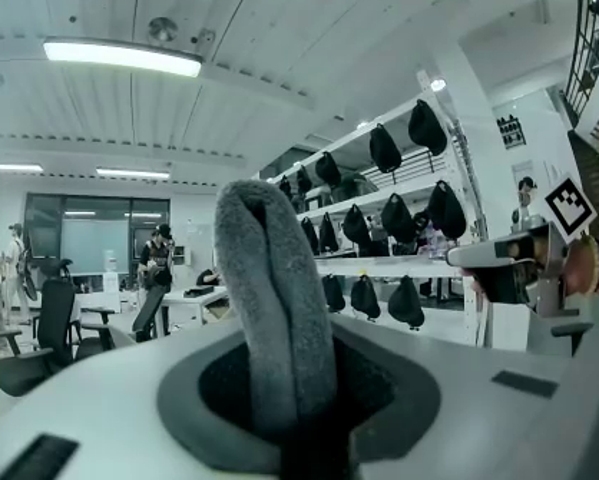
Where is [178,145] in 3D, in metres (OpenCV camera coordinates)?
(-1.981, -1.502, 2.988)

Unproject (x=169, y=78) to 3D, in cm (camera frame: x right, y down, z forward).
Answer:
(-131.8, -160.3, 158.8)

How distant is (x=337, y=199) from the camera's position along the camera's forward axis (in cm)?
160.5

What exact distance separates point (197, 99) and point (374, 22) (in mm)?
2028

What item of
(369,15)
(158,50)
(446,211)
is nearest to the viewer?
(446,211)

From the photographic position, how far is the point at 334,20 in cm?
121.1

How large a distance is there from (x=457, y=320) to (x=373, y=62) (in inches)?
93.73

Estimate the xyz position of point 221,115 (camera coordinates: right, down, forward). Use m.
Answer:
(-1.021, -1.610, 2.408)

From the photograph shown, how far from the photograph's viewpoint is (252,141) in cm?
321.8

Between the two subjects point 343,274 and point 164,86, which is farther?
point 164,86

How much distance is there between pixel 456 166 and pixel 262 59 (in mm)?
1897

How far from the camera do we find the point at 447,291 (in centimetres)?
268.1

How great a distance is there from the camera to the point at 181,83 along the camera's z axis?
171.2 cm

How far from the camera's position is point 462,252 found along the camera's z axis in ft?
0.790

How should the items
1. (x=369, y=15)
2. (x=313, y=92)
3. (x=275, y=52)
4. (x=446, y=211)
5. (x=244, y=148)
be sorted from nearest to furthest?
(x=446, y=211) → (x=369, y=15) → (x=275, y=52) → (x=313, y=92) → (x=244, y=148)

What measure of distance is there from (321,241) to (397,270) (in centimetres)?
52.0

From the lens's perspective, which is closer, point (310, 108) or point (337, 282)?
point (337, 282)

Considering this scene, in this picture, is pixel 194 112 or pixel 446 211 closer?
pixel 446 211

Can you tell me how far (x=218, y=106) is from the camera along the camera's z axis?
221.5 centimetres

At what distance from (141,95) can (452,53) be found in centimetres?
298.9

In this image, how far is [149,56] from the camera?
3.149 ft

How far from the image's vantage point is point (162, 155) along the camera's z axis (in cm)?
298.6

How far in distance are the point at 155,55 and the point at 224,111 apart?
4.602ft
